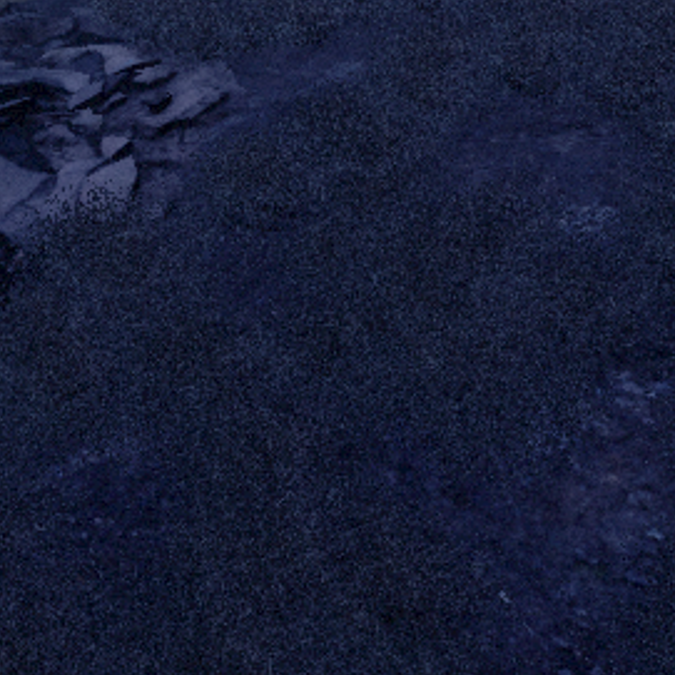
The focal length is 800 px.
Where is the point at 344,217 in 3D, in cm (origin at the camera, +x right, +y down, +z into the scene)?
(2, -85, 556)

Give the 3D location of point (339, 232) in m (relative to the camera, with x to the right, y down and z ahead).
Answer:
(-0.02, -0.74, 5.56)

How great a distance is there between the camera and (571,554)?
3952 millimetres

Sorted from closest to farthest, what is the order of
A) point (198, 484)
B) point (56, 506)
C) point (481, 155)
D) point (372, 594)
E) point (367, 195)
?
point (372, 594) < point (198, 484) < point (56, 506) < point (367, 195) < point (481, 155)

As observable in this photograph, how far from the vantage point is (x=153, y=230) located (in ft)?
18.5

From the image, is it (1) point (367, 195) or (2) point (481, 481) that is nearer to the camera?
(2) point (481, 481)

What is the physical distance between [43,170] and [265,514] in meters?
4.52

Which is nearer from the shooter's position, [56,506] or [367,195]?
[56,506]

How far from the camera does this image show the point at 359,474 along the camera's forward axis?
13.2ft

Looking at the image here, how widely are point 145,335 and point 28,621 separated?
183cm

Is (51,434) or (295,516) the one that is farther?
(51,434)

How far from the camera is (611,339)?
15.4 ft

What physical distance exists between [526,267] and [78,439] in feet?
9.23

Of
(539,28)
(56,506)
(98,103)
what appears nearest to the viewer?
(56,506)

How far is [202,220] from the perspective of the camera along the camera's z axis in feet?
19.3

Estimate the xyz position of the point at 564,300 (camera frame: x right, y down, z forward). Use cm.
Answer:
(119, -23, 462)

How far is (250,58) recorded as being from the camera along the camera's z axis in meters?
8.47

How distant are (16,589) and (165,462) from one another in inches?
41.1

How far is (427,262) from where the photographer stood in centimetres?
503

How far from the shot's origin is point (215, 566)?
3.71 m

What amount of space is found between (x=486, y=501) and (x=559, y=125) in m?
3.65

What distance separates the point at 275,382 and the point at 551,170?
9.96ft

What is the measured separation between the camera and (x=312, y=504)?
3.76 metres
